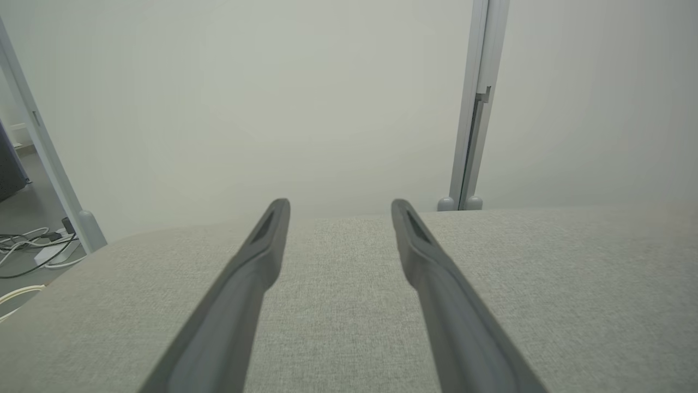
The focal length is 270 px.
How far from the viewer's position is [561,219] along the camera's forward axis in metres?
0.34

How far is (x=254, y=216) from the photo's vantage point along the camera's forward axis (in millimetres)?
707

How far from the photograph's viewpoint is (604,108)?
1.936ft

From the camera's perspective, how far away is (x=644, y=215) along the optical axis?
0.34 meters

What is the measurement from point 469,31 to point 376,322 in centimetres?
57.2

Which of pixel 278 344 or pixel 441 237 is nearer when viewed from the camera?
pixel 278 344

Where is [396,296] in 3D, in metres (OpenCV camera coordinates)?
(0.043, 0.095, 0.238)

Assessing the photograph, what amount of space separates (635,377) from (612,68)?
2.204 ft

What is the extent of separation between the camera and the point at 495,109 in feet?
1.96

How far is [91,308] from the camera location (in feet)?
0.84

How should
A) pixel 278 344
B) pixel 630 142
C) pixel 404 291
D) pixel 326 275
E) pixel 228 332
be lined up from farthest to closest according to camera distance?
pixel 630 142, pixel 326 275, pixel 404 291, pixel 278 344, pixel 228 332

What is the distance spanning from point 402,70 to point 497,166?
1.097 ft

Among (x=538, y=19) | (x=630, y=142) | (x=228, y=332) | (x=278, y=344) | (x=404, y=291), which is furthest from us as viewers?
(x=630, y=142)

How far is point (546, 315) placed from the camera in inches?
8.22

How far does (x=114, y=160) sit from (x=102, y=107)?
0.13 m

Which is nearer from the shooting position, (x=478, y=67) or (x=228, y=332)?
(x=228, y=332)

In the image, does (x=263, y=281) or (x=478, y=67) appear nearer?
(x=263, y=281)

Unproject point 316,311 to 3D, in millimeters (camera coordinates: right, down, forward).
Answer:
(-27, 105, 231)

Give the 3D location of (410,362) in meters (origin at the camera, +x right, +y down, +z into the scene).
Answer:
(0.044, 0.120, 0.185)

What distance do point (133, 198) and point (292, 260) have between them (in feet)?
2.11

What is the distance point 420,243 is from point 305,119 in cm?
56.8

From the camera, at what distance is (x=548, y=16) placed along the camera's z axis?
1.681 ft

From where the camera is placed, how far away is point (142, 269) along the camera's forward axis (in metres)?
0.31
